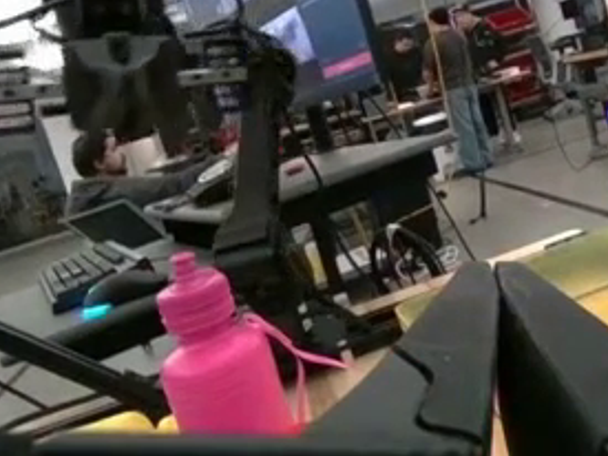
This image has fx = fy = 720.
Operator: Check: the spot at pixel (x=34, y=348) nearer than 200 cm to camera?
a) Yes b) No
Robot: a)
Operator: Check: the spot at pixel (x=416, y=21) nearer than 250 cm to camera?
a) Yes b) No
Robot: b)
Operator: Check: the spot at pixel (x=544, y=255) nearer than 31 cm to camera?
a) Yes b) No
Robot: b)
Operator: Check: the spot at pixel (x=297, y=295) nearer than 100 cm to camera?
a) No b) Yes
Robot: b)
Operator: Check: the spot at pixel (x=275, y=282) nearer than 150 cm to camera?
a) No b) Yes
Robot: b)
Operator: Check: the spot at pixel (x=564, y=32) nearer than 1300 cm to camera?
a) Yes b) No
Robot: a)
